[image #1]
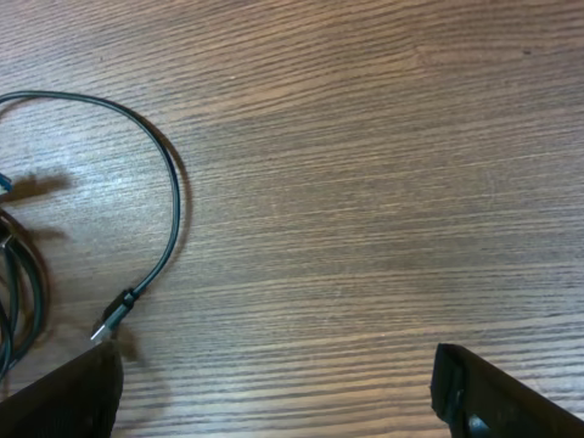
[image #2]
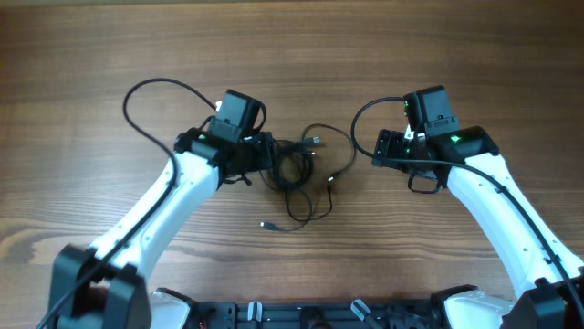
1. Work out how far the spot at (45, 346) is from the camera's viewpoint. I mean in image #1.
23.3 cm.
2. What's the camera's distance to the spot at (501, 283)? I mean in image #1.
18.7 cm.
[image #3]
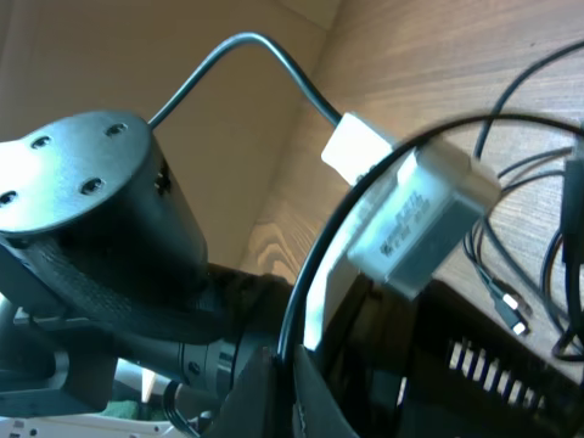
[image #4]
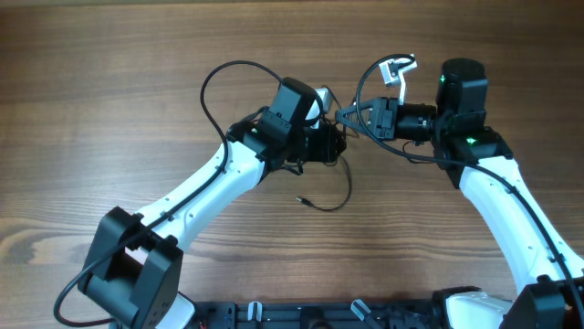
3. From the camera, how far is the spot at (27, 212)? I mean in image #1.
22.2 cm.
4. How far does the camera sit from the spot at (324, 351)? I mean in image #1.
20.6 cm.
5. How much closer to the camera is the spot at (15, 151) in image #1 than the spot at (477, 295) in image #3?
13.3 cm.
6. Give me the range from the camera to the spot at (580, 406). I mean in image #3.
14.2 cm.
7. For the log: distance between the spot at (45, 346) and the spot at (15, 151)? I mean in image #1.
11.6 cm.
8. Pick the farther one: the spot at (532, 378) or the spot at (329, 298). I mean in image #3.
The spot at (532, 378).
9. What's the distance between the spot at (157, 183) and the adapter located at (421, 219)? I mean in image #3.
7.8 cm.
